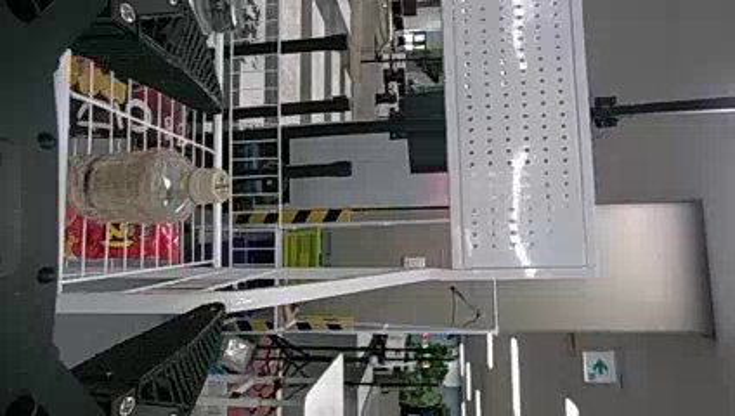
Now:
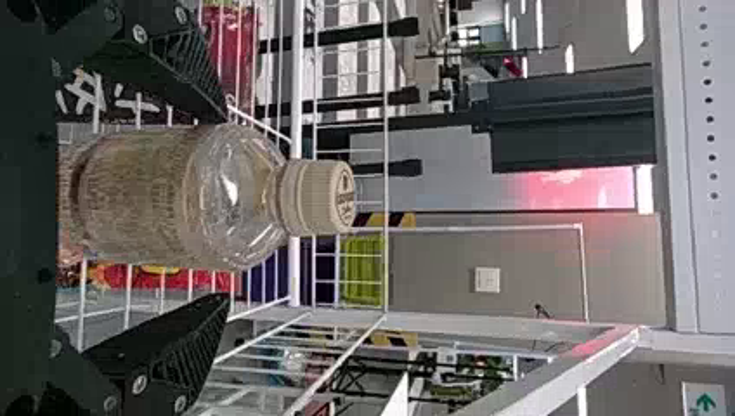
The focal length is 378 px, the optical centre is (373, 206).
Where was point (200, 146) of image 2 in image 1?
[150, 162]
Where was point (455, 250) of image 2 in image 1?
[386, 243]
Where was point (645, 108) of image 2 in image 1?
hidden
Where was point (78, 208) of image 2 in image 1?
[88, 192]
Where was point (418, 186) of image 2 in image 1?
[349, 185]
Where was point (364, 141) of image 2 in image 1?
[301, 145]
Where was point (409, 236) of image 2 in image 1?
[344, 230]
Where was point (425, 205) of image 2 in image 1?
[356, 202]
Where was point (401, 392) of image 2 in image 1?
[335, 369]
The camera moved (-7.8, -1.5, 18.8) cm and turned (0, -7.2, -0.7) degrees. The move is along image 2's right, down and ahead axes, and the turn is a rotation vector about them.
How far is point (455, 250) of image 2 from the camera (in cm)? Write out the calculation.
Same point in image 1: (386, 243)
Lens distortion: small
Without the rotation = (386, 243) rotated by (0, 7.2, 0.7) degrees = (434, 244)
Shift in x = 434 - 455 = -21 px
Pixels from centre = 434 - 373 = 61 px
Depth = (focal length · move right - pixels from centre · move ahead) / shift = (378 · (-7.8) - 61 · 18.8) / (-21) = (-2948.4 - 1146.8) / (-21) = -4095.2 / (-21) = 195.0 cm
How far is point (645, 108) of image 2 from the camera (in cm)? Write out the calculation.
Same point in image 1: hidden, so can't triangulate
Estimated depth ≈ 112.5 cm
